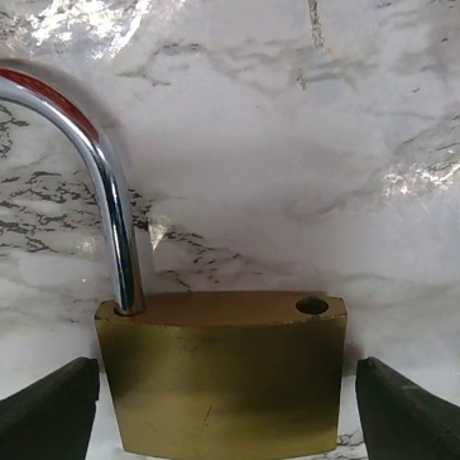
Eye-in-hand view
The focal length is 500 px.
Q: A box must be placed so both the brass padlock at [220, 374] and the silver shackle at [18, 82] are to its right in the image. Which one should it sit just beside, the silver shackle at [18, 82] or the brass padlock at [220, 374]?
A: the silver shackle
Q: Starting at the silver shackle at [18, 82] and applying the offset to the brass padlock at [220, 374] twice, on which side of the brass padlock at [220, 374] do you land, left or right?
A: right
